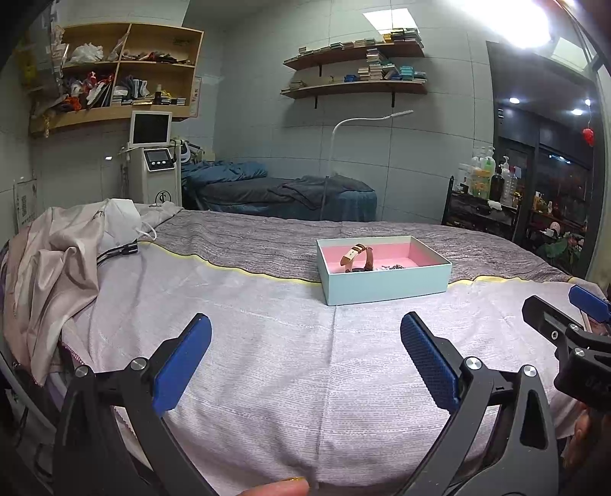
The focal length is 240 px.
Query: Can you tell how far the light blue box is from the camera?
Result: ~31 cm
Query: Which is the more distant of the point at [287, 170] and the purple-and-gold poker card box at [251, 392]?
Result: There isn't a purple-and-gold poker card box in this view.
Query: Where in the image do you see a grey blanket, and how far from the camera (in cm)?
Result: [267, 244], 53 cm
